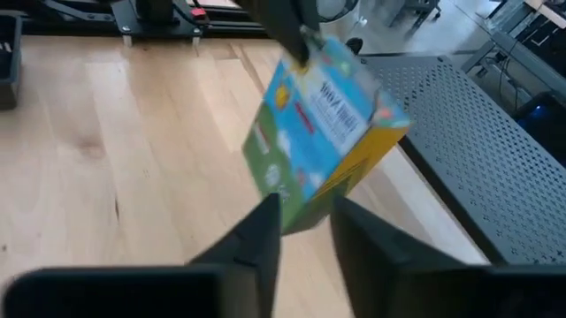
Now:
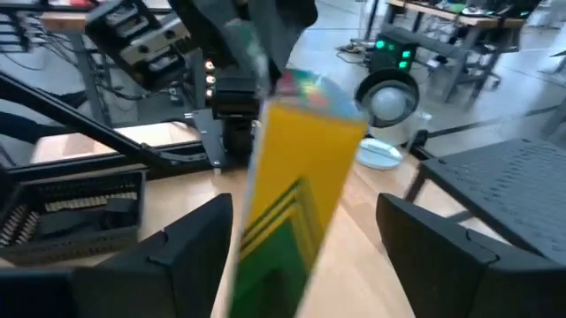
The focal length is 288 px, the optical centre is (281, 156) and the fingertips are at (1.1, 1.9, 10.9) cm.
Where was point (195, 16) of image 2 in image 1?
out of view
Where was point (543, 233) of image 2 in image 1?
[431, 145]
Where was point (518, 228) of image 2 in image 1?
[416, 139]
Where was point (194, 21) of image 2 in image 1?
out of view
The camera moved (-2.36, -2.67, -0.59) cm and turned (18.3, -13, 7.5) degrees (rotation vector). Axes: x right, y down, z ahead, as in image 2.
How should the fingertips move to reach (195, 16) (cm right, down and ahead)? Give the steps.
Match in image 1: out of view, so can't triangulate
Depth by eye ≈ 16.7 cm
Right of the camera = (x − centre x) × depth / focal length = (195 − 281) × 16.7 / 288 = -5.0 cm
Down from the camera = (y − centre y) × depth / focal length = (16 − 156) × 16.7 / 288 = -8.1 cm
From the fingertips = (right, down, depth) − fingertips = (-5.0, -8.1, 16.7) − (1.1, 1.9, 10.9) = (-6.1, -10.0, 5.8) cm
Between the fingers? no
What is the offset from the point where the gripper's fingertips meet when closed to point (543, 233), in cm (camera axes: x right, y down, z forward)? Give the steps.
Match in image 1: (431, 145)
Lens distortion: too large to triangulate
Depth by eye ≈ 25.2 cm
Right of the camera ≈ 23.2 cm
Down from the camera ≈ 6.8 cm
From the fingertips = (right, down, depth) − fingertips = (23.2, 6.8, 25.2) − (1.1, 1.9, 10.9) = (22.1, 4.9, 14.3) cm
Between the fingers? no
